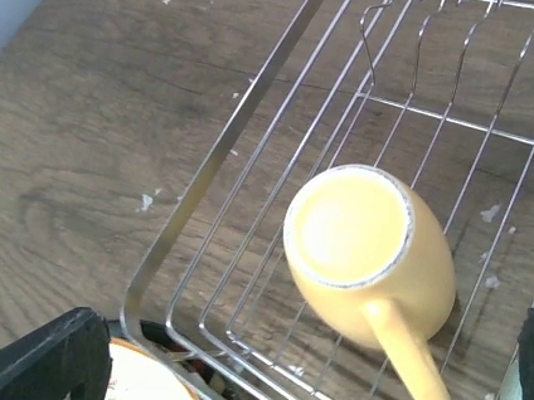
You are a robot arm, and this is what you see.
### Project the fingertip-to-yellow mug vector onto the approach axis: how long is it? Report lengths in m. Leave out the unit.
0.093

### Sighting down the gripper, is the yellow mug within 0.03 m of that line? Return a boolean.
False

